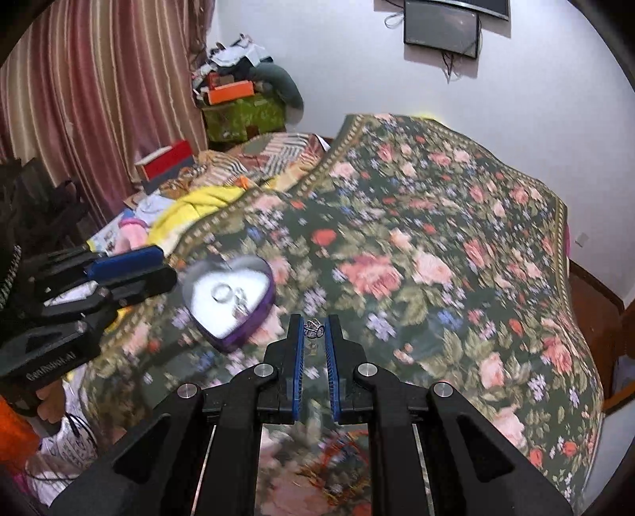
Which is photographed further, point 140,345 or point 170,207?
point 170,207

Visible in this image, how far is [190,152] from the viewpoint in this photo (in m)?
1.024

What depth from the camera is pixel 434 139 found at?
23.00 inches

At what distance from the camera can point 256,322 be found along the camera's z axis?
229 millimetres

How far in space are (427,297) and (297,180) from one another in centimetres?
43.8

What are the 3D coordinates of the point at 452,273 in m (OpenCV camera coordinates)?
(0.165, 0.013, 0.250)

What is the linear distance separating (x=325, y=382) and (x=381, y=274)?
0.123 meters

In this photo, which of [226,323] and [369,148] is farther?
[369,148]

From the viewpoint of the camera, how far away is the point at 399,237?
287 mm

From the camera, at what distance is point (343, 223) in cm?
31.2

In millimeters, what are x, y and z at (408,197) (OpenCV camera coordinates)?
(209, -138, 477)

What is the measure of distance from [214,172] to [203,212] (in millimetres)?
412

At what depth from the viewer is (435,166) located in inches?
21.81

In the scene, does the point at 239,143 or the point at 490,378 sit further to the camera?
the point at 239,143

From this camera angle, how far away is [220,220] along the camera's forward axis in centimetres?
36.1

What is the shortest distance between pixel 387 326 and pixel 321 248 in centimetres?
11.9

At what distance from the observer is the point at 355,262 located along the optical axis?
0.856 feet

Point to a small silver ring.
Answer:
[314, 329]
